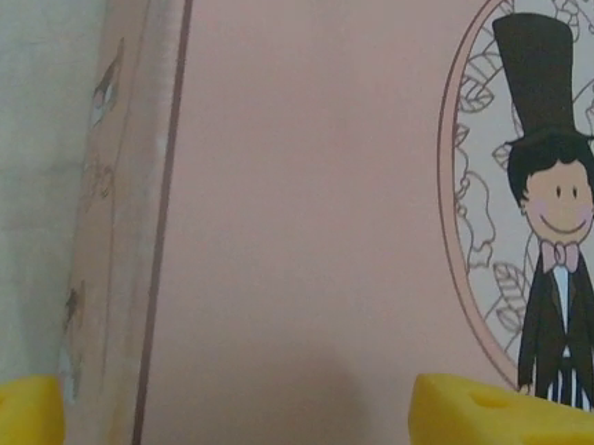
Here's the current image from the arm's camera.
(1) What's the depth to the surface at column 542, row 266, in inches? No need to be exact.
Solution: Roughly 5 in from the viewpoint.
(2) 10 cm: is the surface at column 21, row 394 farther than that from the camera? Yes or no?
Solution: no
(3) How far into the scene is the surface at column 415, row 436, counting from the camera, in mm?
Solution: I'd say 96 mm.
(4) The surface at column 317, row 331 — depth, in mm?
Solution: About 99 mm.
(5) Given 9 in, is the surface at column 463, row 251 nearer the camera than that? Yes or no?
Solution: yes
